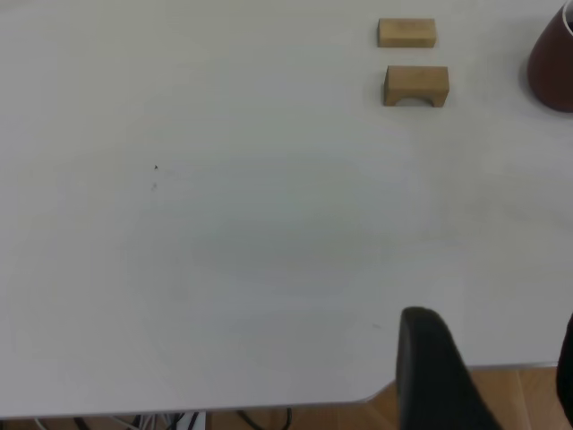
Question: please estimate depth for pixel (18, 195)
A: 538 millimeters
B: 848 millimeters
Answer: A: 538 millimeters

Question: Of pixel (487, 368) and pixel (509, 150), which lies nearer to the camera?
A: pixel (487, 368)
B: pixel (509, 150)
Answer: A: pixel (487, 368)

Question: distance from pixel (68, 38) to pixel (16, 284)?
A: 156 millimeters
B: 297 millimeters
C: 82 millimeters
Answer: B: 297 millimeters

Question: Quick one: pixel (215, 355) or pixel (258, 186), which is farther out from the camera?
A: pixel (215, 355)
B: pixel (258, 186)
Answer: B: pixel (258, 186)

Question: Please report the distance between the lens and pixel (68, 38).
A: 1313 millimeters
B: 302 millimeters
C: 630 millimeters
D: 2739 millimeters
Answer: C: 630 millimeters

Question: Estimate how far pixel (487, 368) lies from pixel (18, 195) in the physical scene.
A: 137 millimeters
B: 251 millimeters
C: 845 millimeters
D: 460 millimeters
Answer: D: 460 millimeters

